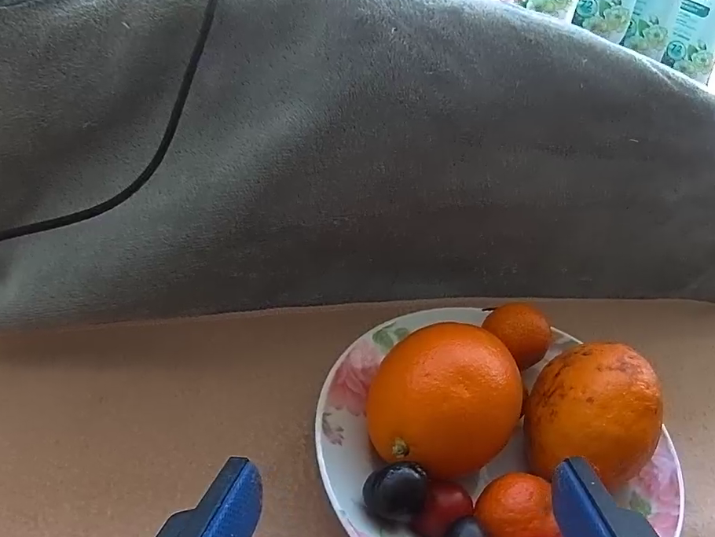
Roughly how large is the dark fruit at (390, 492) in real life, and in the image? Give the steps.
Physical size ~ 2.4 cm
Endpoints: (363, 492), (427, 492)
Size in the image = 427 - 363 = 64 px
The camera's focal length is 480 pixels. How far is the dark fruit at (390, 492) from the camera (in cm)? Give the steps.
Depth = focal length * physical size / size in the image = 480 * 2.4 / 64 = 18.0 cm
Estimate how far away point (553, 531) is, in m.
0.173
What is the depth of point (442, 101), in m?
0.196
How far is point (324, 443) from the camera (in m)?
0.185
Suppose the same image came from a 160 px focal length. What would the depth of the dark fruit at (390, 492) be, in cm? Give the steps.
Depth = focal length * physical size / size in the image = 160 * 2.4 / 64 = 6.0 cm
